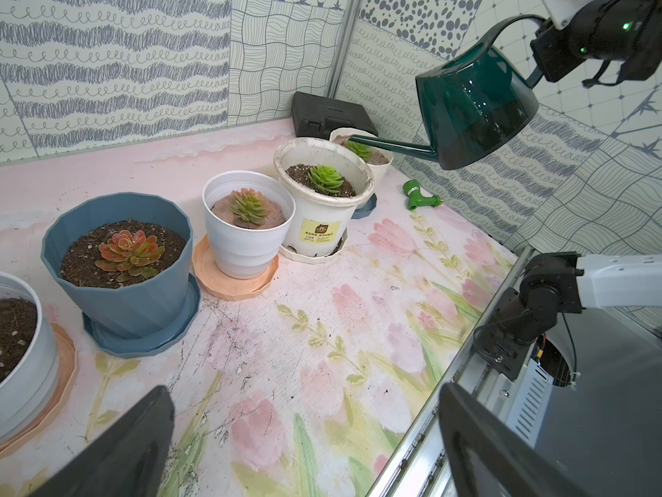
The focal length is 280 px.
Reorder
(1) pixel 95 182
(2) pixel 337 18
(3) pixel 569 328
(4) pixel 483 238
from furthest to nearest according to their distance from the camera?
(2) pixel 337 18 > (4) pixel 483 238 > (3) pixel 569 328 > (1) pixel 95 182

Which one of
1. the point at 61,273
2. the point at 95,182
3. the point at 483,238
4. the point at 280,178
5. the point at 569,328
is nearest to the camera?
the point at 61,273

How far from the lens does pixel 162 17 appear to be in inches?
19.63

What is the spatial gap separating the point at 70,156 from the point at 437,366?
0.746 metres

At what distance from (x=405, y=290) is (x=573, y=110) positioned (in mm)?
498

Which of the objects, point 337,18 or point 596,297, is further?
point 337,18

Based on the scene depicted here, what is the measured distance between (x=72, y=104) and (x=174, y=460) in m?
0.598

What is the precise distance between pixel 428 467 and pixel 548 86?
708 millimetres

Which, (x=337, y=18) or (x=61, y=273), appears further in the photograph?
(x=337, y=18)

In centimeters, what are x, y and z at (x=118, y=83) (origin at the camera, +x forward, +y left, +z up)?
(51.0, 42.3, 30.8)

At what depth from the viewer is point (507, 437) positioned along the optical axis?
7.5cm

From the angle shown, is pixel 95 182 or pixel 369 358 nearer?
pixel 369 358

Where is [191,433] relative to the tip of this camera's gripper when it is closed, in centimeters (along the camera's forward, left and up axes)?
(20.0, 14.4, -14.0)

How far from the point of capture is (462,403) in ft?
0.289

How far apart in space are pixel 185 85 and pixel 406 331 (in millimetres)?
674

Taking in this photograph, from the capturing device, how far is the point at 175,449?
282 millimetres

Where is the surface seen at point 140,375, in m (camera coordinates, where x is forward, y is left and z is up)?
(0.312, 0.225, -0.140)

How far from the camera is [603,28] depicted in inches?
13.04

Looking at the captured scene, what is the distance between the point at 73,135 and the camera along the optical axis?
506 mm

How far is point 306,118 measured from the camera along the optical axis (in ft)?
2.426

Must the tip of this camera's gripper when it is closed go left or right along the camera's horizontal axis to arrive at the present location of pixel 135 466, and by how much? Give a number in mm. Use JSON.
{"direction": "left", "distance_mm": 46}

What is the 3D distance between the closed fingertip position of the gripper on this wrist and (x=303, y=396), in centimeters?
29.2

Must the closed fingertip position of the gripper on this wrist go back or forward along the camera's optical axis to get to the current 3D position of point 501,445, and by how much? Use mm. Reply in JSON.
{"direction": "back", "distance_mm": 23}

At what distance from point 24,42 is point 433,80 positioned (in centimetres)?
65.4

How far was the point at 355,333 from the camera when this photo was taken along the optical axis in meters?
0.439

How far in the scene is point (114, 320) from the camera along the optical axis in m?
0.277

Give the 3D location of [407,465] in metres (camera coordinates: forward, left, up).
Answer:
(0.348, -0.089, -0.242)
